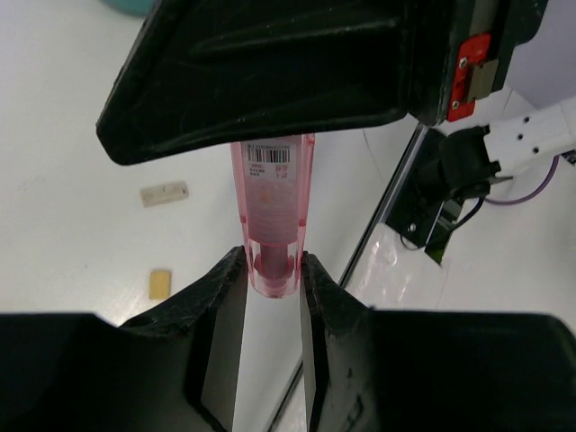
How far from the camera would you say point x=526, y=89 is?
25.5 in
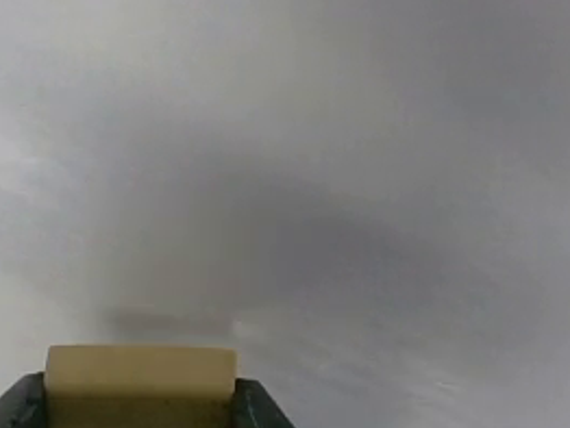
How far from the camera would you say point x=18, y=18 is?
5.3 in
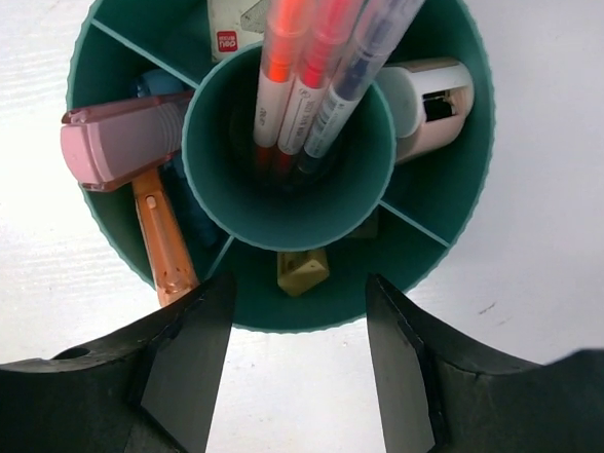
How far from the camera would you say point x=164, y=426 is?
3.3 in
